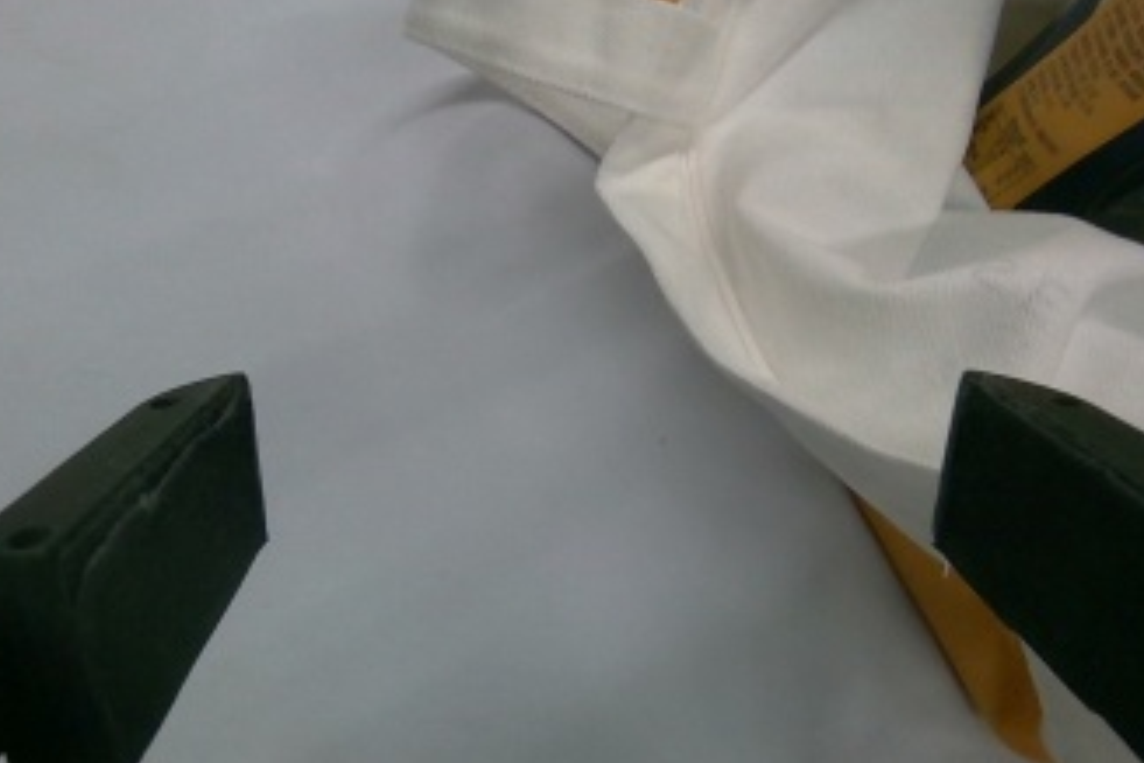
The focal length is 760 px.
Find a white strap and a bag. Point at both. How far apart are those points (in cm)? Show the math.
White strap: at (596, 50), depth ≈ 16.5 cm
Bag: at (764, 103), depth ≈ 19.0 cm
Offset in the image plane ≈ 4.5 cm
Depth offset = 19.0 − 16.5 = 2.5 cm
Distance = √(offset in the image plane² + depth offset²) = √(4.5² + 2.5²) = 5.1 cm
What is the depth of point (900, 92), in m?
0.183
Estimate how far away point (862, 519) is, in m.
0.203
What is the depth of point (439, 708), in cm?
17.2
